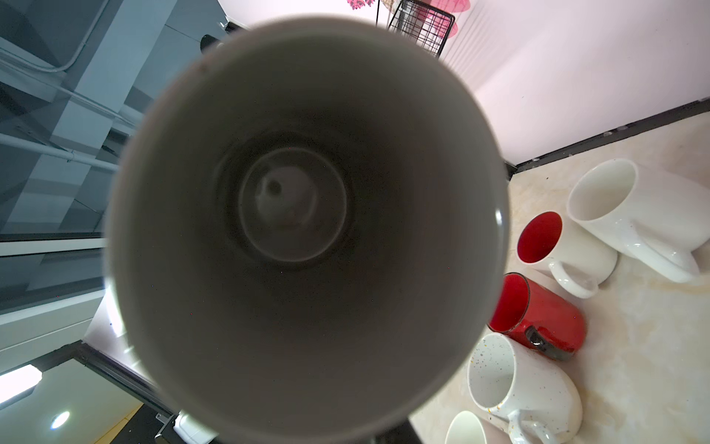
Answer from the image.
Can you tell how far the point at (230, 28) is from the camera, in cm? Roughly 76.2 centimetres
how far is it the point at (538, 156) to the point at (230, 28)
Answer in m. Roughly 0.934 metres
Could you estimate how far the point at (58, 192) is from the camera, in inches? Roughly 69.2 inches
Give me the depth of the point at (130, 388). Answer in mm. Roughly 726 millimetres
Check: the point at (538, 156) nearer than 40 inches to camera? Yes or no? Yes
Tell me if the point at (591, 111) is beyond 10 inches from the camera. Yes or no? Yes
